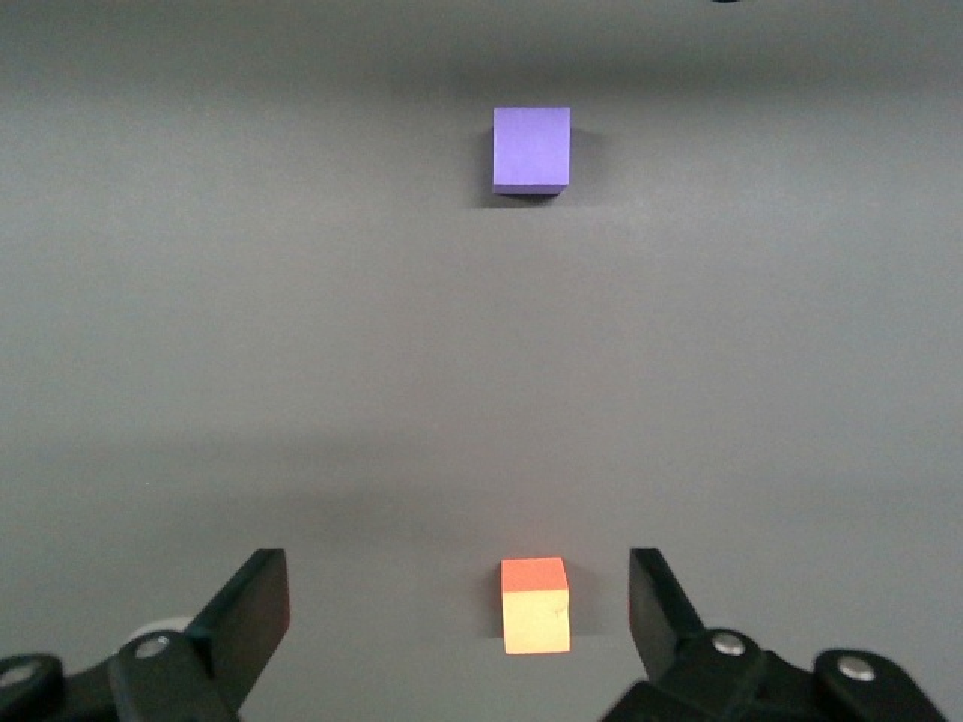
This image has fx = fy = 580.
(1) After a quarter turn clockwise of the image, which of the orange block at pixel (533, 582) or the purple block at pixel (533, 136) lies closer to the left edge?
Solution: the orange block
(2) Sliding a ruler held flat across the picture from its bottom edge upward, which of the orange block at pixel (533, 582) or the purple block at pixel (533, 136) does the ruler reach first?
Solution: the orange block
